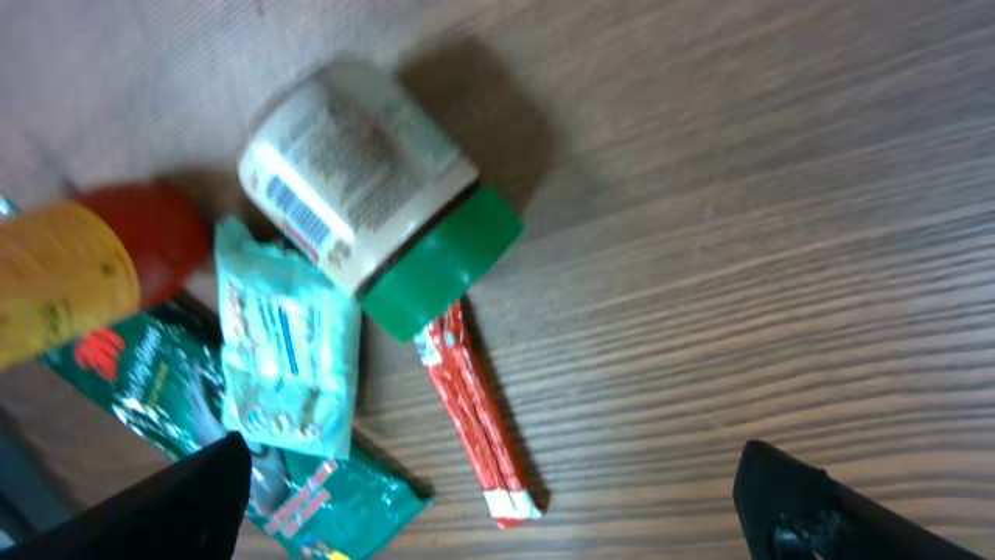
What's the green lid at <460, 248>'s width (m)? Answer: 0.023
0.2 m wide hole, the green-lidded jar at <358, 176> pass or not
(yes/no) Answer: yes
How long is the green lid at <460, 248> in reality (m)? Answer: 0.060
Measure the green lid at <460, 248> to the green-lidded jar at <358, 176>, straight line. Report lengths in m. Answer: 0.039
